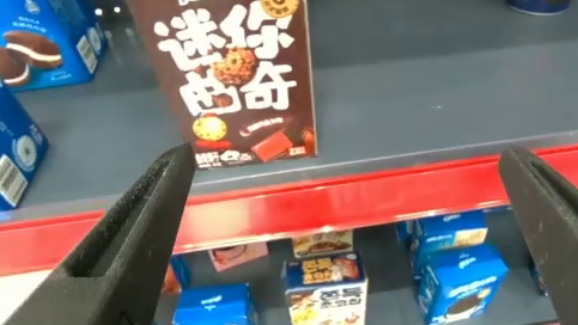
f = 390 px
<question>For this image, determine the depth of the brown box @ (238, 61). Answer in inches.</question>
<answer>Its depth is about 9.2 in.</answer>
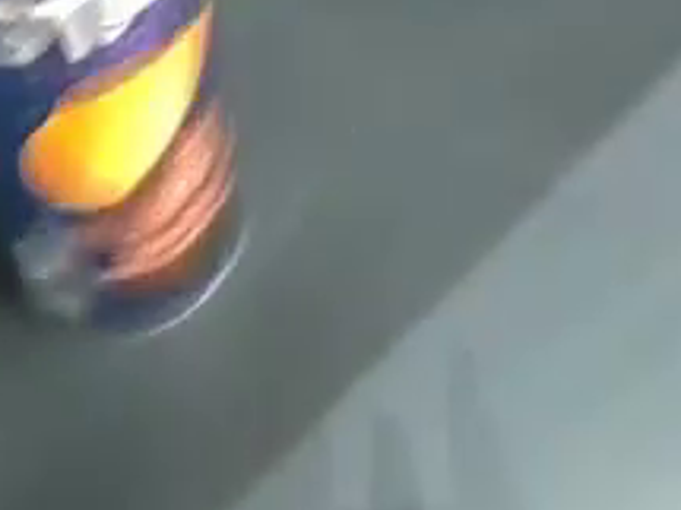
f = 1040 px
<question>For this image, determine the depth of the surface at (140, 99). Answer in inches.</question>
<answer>Its depth is about 8.4 in.</answer>
